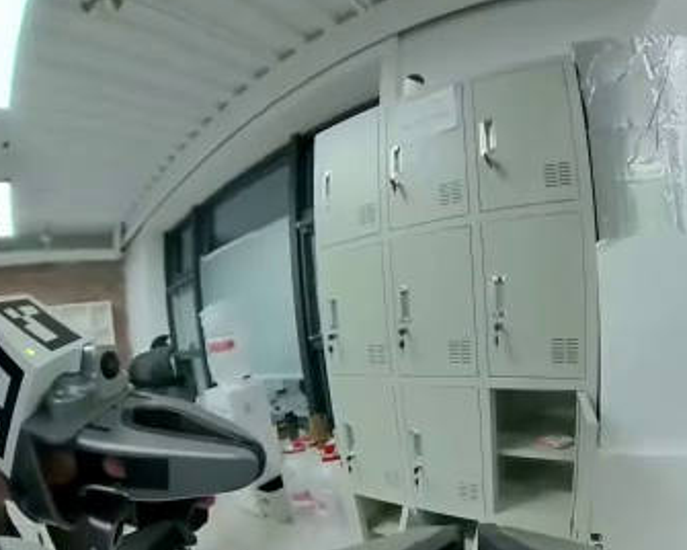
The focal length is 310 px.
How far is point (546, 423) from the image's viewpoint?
845 mm

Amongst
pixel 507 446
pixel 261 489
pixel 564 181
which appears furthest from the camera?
pixel 261 489

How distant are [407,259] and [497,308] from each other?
0.33 meters

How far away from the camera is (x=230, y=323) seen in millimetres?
2133

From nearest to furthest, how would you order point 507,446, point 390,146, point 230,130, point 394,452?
point 507,446
point 394,452
point 390,146
point 230,130

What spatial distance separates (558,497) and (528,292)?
2.380 ft

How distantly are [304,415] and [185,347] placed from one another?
2.44 metres

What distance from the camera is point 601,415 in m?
0.49

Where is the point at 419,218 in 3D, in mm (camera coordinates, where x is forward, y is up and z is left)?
(959, 177, -220)

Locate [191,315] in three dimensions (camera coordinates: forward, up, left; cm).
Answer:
(393.1, -39.8, 184.5)

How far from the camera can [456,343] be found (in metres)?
0.83

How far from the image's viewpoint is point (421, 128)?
995mm

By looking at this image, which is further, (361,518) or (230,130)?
(230,130)

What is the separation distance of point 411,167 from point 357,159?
9.23 inches

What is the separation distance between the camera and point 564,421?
82.5cm

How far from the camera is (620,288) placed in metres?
0.51

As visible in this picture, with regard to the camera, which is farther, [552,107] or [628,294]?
[552,107]

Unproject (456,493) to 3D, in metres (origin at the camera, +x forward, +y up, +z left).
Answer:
(0.780, -0.690, -0.317)

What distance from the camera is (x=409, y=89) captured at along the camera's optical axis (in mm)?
1077

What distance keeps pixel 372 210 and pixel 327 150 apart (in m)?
0.36

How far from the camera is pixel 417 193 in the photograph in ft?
3.20

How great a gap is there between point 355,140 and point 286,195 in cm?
171.0

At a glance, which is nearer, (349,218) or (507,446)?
(507,446)
